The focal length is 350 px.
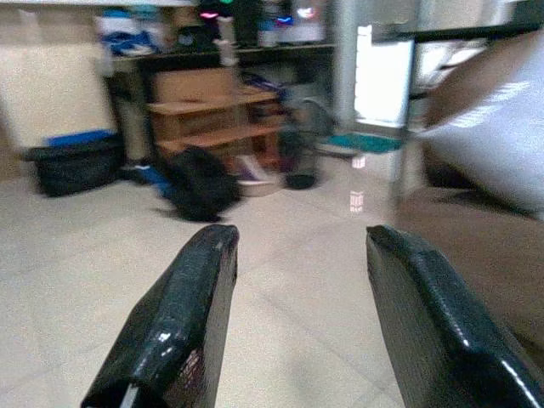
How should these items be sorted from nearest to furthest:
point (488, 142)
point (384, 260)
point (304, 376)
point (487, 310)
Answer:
point (487, 310), point (384, 260), point (488, 142), point (304, 376)

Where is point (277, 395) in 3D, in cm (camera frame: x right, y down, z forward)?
(0.2, 41.3, 74.1)

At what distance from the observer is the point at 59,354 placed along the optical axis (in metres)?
0.856

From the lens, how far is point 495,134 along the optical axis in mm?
560

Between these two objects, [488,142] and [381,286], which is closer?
[381,286]

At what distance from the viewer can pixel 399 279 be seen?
0.077m

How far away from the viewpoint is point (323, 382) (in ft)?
2.498

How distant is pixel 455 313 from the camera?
0.061 metres

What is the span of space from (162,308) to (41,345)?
1072mm

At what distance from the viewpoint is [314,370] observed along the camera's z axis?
0.790 meters

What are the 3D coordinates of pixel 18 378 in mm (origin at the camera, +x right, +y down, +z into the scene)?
(-603, 407, 802)

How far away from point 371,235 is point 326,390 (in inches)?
29.90

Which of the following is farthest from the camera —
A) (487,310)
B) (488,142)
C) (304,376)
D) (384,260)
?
(304,376)

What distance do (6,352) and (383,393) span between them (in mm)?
925

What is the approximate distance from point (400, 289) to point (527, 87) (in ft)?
2.284

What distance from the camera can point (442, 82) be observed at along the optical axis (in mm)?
782

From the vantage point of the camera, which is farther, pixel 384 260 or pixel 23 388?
pixel 23 388

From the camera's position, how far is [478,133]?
57.0cm

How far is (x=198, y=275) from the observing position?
6.9 centimetres

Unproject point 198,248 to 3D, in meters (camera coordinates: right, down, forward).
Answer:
(-0.018, 0.010, 0.078)

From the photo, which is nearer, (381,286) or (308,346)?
(381,286)

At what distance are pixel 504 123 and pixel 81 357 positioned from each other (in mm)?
1036
